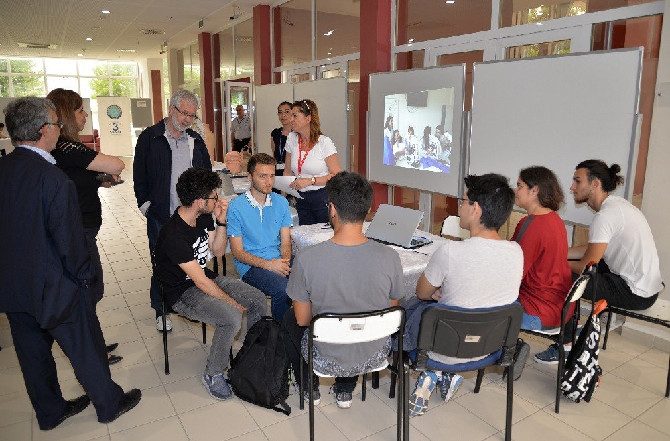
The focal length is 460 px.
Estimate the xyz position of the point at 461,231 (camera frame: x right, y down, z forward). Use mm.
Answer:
(895, 78, 3266)

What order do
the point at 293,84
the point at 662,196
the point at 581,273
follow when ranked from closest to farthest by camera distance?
1. the point at 581,273
2. the point at 662,196
3. the point at 293,84

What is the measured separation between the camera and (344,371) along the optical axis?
1.99m

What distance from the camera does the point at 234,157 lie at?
15.3 feet

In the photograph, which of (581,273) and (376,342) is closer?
(376,342)

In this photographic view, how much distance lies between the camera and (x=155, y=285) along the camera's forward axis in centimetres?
328

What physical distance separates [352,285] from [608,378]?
6.24ft

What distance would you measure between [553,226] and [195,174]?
1.86 metres

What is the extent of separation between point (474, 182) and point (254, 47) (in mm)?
7279

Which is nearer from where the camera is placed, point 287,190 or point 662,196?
point 662,196

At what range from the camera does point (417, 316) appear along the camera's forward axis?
220 centimetres

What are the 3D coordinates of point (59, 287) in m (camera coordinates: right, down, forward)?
(-1.17, 0.28, 1.96)

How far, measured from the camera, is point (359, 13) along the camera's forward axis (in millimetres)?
5668

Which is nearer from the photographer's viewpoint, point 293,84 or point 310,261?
point 310,261

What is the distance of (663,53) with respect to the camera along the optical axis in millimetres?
2828

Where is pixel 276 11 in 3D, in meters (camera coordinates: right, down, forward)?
(-1.01, -3.61, 7.94)

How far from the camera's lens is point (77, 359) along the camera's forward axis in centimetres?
211

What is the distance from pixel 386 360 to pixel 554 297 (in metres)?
0.97

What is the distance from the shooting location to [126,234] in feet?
19.9

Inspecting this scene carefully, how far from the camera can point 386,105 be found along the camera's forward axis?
4.99 meters

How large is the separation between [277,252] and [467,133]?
215 cm

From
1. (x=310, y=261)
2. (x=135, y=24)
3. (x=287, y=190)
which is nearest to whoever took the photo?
(x=310, y=261)

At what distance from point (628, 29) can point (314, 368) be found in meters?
3.10
